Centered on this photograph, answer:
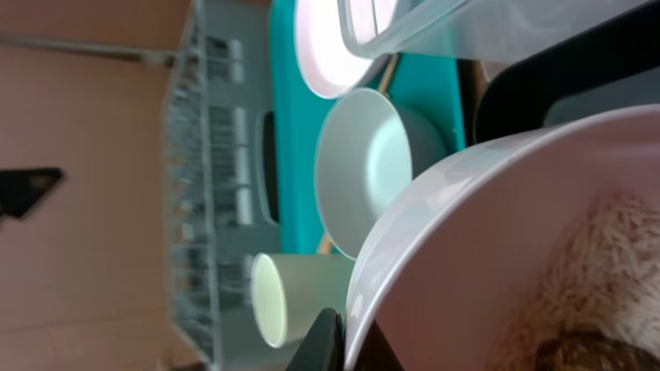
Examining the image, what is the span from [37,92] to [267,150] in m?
0.781

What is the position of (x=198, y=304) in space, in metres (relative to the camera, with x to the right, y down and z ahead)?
(-0.275, 0.249, 0.808)

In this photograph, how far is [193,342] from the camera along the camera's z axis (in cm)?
58.5

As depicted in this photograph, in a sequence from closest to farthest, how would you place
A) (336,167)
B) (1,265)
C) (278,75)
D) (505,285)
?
(505,285) → (336,167) → (278,75) → (1,265)

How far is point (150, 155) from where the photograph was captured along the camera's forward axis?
3.392 feet

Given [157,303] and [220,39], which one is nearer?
[220,39]

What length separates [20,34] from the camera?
34.01 inches

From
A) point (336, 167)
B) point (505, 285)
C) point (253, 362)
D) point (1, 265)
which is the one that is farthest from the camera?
point (1, 265)

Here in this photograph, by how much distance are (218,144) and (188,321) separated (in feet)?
1.425

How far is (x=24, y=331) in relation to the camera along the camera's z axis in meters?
0.855

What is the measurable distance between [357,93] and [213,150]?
266mm

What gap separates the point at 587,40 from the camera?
0.455ft

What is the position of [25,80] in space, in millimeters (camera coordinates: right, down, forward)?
(-723, -249, 934)

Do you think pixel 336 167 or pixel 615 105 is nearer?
pixel 615 105

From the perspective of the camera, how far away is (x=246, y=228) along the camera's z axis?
0.476 m

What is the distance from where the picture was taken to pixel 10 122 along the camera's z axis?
2.979ft

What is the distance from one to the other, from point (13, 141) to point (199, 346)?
2.399ft

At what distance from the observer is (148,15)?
0.812 meters

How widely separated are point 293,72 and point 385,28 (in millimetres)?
330

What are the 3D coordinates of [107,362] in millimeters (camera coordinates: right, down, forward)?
(-524, 416, 911)

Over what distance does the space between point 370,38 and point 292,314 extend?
0.209 metres

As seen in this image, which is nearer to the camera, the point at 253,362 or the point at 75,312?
the point at 253,362

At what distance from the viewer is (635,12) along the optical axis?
123 mm
